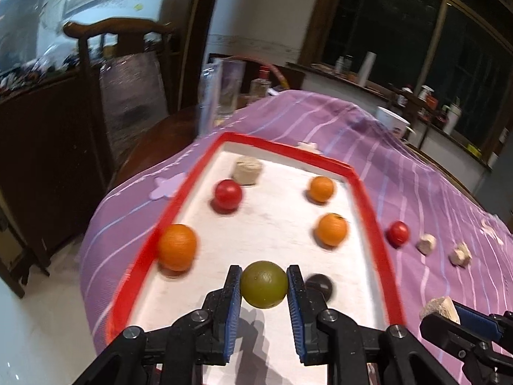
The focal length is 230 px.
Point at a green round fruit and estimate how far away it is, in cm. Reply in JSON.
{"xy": [263, 283], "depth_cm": 10.6}
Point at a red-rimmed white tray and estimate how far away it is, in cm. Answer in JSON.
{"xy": [370, 218], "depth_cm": 24.5}
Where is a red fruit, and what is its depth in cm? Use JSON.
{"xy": [228, 194], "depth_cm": 21.9}
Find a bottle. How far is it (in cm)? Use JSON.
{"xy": [260, 84], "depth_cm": 59.9}
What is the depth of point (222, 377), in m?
0.12
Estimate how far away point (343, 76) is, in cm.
138.8
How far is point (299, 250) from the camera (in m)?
0.21
